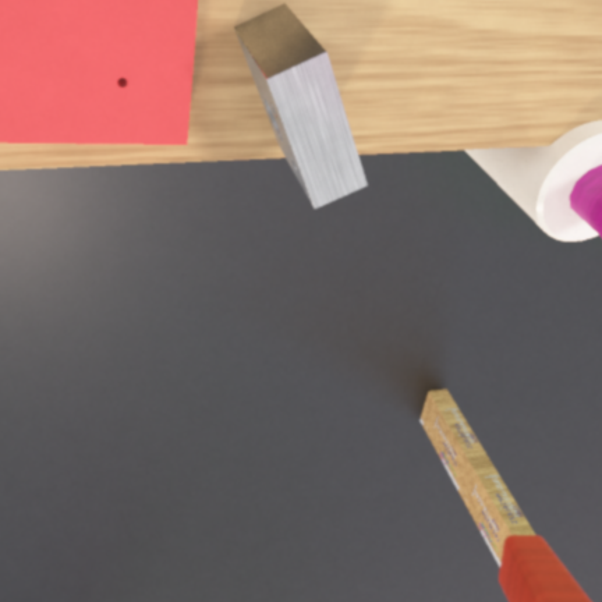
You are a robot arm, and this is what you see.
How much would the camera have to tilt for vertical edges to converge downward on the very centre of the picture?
41°.

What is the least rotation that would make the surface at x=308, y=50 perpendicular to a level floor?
1°.

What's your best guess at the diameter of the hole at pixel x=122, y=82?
0.6 cm.

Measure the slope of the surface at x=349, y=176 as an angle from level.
0°.

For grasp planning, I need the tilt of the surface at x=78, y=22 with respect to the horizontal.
0°.

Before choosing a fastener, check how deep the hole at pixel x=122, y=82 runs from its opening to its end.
0.9 cm.

